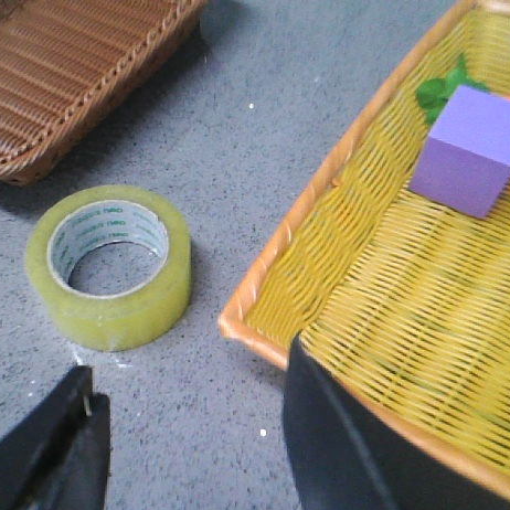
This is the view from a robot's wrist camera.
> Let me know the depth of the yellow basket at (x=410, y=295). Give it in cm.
37.4 centimetres
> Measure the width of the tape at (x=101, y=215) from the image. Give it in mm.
106 millimetres
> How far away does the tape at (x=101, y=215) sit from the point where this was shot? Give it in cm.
39.3 centimetres
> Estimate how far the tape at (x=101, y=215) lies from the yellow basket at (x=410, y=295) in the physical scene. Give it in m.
0.223 metres
